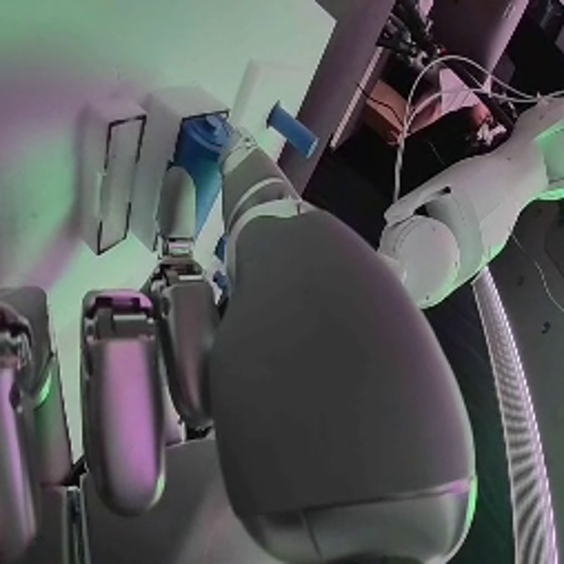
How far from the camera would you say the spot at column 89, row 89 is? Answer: That's 3.2 in.
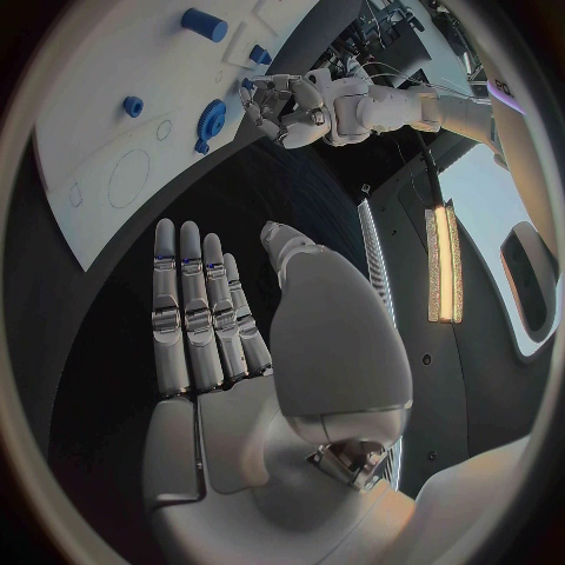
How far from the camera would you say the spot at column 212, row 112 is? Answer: That's 6.9 in.
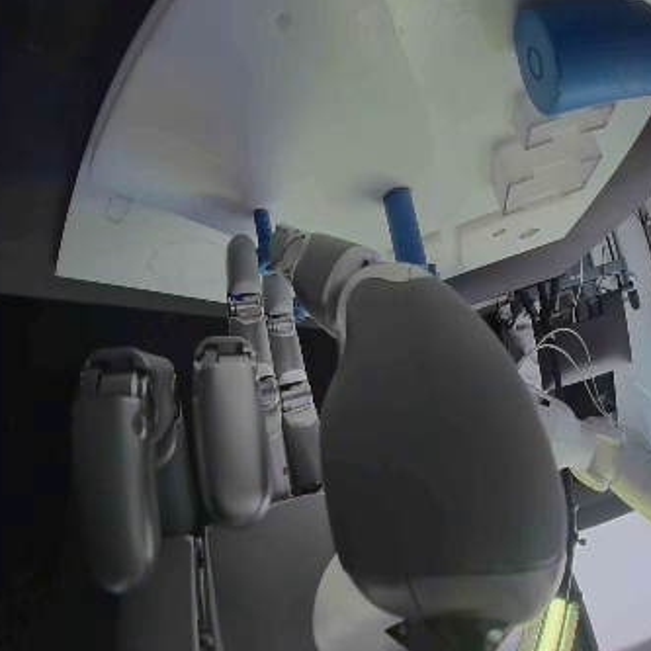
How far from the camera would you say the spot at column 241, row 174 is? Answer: That's 4.4 in.
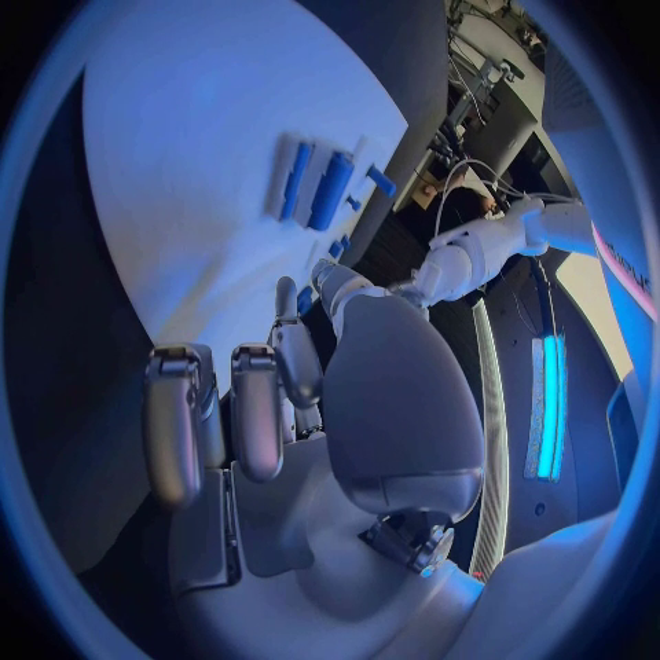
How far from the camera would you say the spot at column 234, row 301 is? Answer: That's 6.7 in.
